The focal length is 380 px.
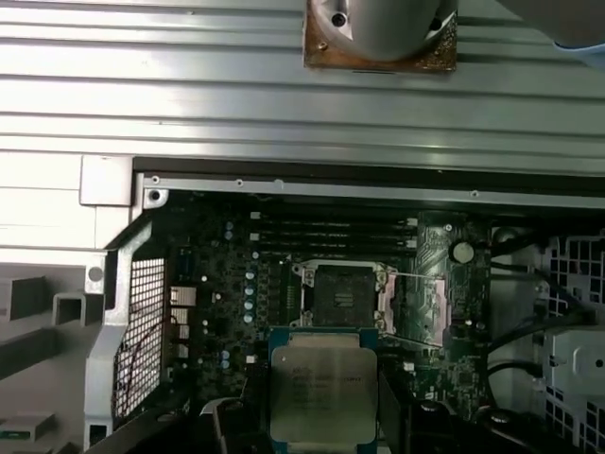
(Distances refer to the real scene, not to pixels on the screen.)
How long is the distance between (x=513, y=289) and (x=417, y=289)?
105mm

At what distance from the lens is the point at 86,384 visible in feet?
0.707

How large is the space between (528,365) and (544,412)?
0.159ft

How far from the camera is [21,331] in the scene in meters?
0.379

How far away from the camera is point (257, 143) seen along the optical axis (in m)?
0.392

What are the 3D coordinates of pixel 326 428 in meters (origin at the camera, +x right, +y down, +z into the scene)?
(0.010, 0.079, 0.148)

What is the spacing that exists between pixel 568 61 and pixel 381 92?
0.666 feet

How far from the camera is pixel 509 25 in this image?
1.299 ft

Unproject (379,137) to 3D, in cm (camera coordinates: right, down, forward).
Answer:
(8.2, -9.8, 39.2)

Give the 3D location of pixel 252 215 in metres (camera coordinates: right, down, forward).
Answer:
(-0.044, -0.015, 0.350)

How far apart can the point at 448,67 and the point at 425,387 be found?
0.324 m

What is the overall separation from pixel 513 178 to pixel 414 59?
0.730 ft

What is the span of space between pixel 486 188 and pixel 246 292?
228mm

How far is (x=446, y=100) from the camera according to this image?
15.49 inches

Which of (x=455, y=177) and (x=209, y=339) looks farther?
(x=209, y=339)

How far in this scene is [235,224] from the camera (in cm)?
36.5

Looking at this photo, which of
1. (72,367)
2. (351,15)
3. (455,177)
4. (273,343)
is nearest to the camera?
(273,343)

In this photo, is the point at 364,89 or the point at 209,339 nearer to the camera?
the point at 209,339

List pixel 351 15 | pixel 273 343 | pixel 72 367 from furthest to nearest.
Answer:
pixel 72 367
pixel 351 15
pixel 273 343

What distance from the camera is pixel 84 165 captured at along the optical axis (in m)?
0.220

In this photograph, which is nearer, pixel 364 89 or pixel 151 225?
pixel 151 225

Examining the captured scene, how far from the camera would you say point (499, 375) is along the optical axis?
375 millimetres

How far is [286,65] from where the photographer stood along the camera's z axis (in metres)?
0.394
